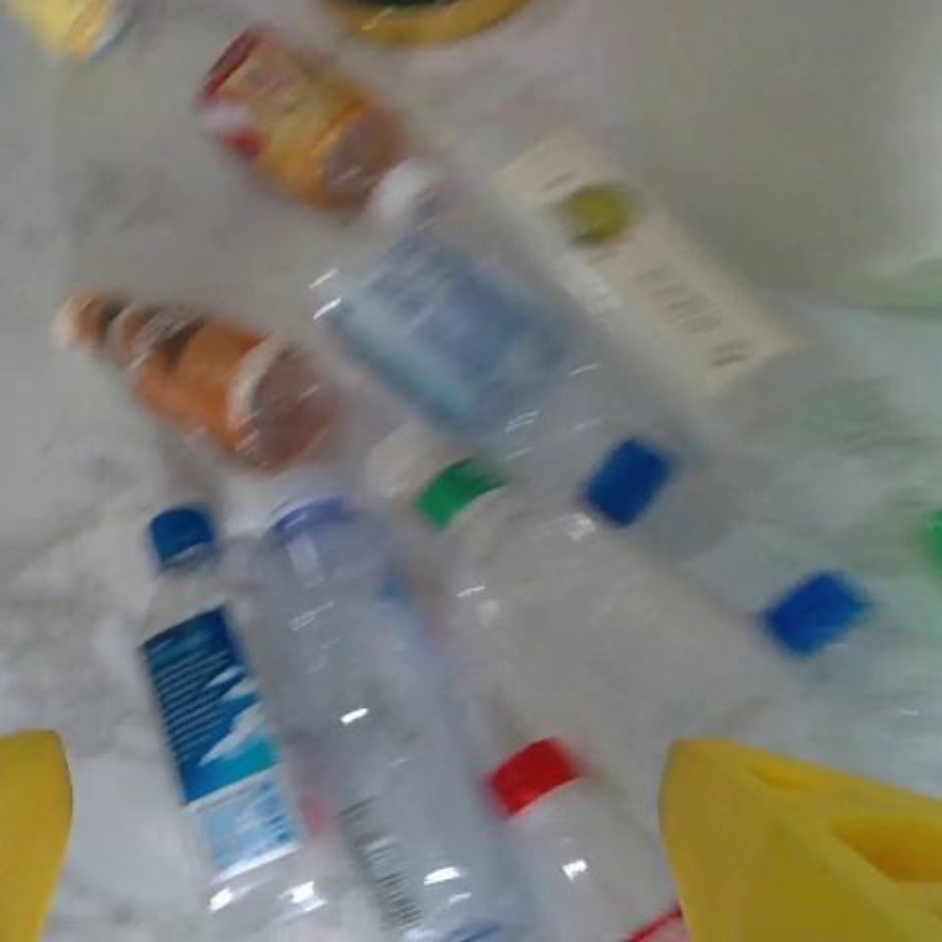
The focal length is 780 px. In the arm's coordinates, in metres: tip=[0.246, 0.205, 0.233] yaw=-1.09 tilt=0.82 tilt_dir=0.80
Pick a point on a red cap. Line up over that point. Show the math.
Red cap: pixel (538, 770)
Going straight down, the gripper lands at: (547, 761)
Gap right in the picture ≈ -0.004 m
Gap up in the picture ≈ -0.003 m
Picture right, in the arm's axes = (cos(yaw), sin(yaw)) = (cos(-1.09), sin(-1.09)) = (0.462, -0.887)
Picture up, in the arm's axes = (-sin(yaw), cos(yaw)) = (0.887, 0.462)
Move = gap right × picture right + gap up × picture up = -0.004 × (0.462, -0.887) + (-0.003) × (0.887, 0.462) = (-0.005, 0.002) m
Goal = tip + move = (0.246, 0.205) + (-0.005, 0.002) = (0.241, 0.207) m
Length of the move = √((-0.005)² + 0.002²) = 0.005 m
Lined up before the move (within 0.02 m)? 0.005 < 0.02, so yes
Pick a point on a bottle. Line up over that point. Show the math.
Bottle: pixel (224, 381)
Going straight down, the gripper lands at: (547, 761)
Gap right in the picture ≈ -0.111 m
Gap up in the picture ≈ 0.140 m
Picture right, in the arm's axes = (cos(yaw), sin(yaw)) = (cos(-1.09), sin(-1.09)) = (0.462, -0.887)
Picture up, in the arm's axes = (-sin(yaw), cos(yaw)) = (0.887, 0.462)
Move = gap right × picture right + gap up × picture up = -0.111 × (0.462, -0.887) + 0.140 × (0.887, 0.462) = (0.073, 0.163) m
Goal = tip + move = (0.246, 0.205) + (0.073, 0.163) = (0.319, 0.368) m
Length of the move = √(0.073² + 0.163²) = 0.179 m
Lined up before the move (within 0.02 m)? 0.179 ≥ 0.02, so no
